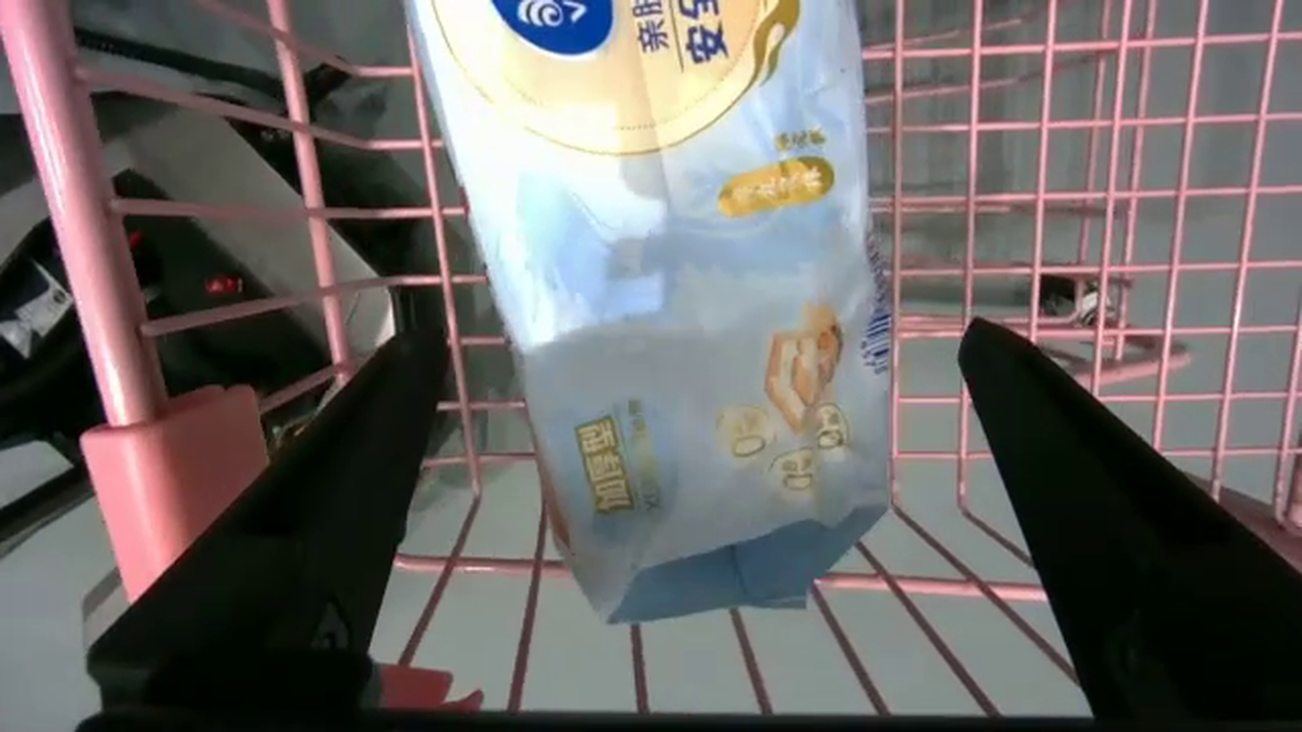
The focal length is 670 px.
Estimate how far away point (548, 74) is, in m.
0.116
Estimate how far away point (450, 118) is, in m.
0.118
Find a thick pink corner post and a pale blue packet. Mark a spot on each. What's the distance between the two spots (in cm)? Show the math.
Thick pink corner post: at (125, 348), depth ≈ 12.3 cm
Pale blue packet: at (672, 407), depth ≈ 12.5 cm
Gap across the image ≈ 10.0 cm
Depth gap = 12.5 - 12.3 = 0.2 cm
Straight-line distance = √(gap across the image² + depth gap²) = √(10.0² + 0.2²) = 10.0 cm
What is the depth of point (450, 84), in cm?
11.7
